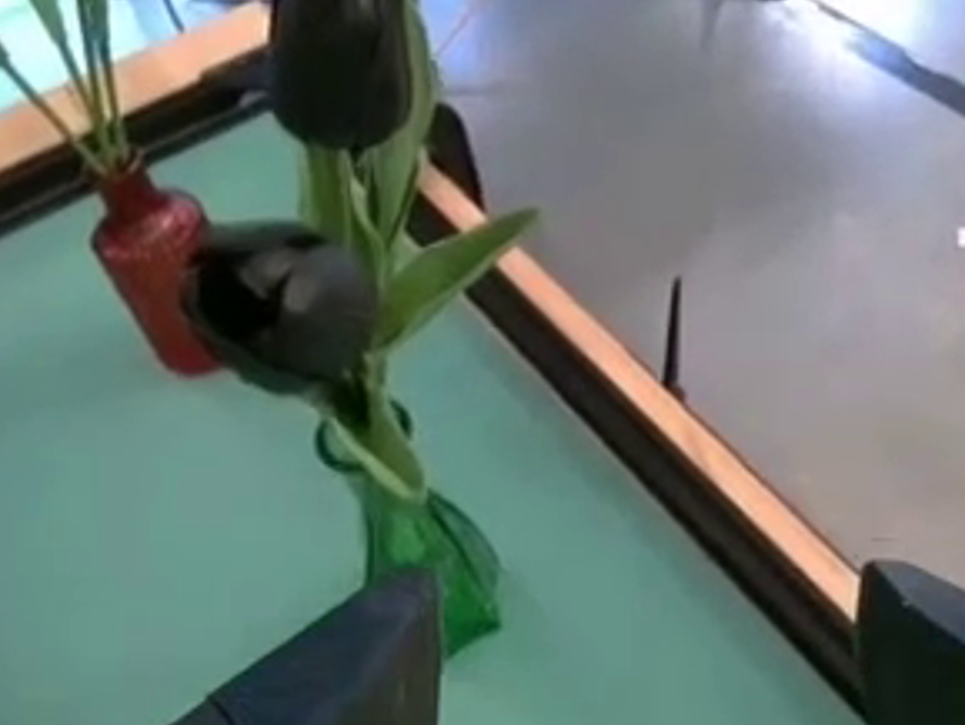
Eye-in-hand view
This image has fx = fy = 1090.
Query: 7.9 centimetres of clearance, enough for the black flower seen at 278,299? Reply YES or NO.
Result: YES
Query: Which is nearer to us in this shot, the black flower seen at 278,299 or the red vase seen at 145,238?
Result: the black flower
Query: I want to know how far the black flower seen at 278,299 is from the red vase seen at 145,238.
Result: 39.6 centimetres
